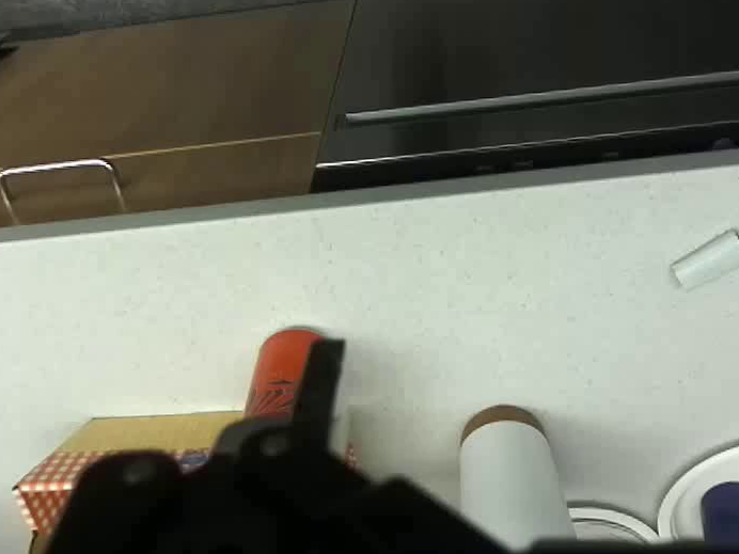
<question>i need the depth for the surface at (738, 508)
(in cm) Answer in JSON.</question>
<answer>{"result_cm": 68.0}</answer>
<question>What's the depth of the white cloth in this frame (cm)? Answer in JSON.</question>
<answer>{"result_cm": null}</answer>
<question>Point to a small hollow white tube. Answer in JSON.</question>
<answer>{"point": [709, 259]}</answer>
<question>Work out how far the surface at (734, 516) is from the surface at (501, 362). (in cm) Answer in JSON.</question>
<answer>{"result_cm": 25.0}</answer>
